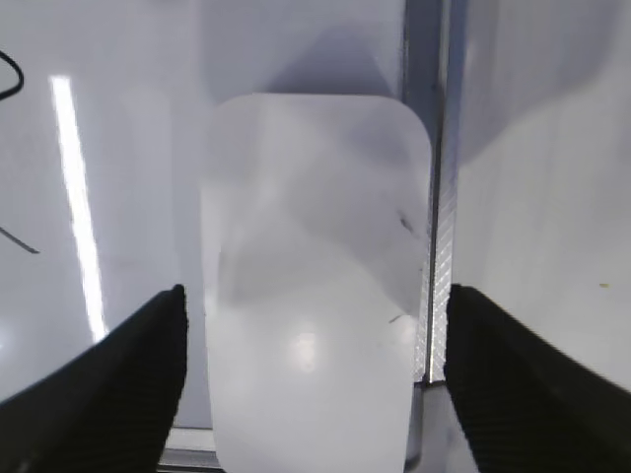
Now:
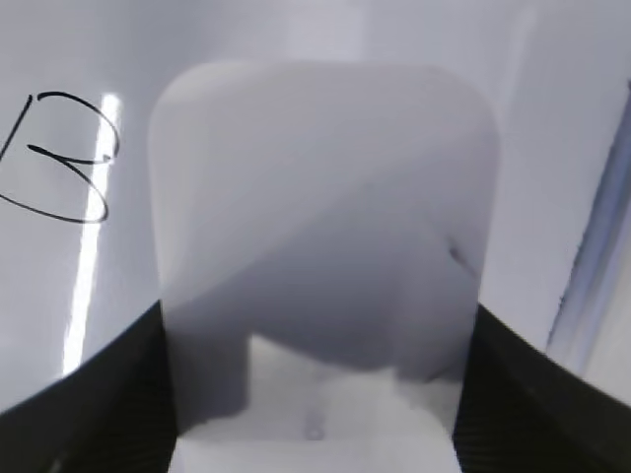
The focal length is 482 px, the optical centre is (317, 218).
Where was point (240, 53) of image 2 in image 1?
out of view
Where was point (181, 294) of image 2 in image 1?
moved
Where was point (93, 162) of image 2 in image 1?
out of view
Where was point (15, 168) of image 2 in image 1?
out of view
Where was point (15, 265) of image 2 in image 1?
out of view
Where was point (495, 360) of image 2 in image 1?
on the gripper
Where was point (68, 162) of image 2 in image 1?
out of view
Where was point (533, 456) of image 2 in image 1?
on the gripper
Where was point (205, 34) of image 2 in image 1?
out of view
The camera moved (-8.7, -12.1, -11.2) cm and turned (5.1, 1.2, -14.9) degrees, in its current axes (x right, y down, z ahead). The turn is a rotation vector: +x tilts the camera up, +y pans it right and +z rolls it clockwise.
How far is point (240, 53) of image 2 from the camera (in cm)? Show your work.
In image 1: out of view, so can't triangulate
Depth: about 24.5 cm
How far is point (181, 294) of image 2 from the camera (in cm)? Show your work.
In image 1: it moved, so can't triangulate
Depth: about 9.5 cm
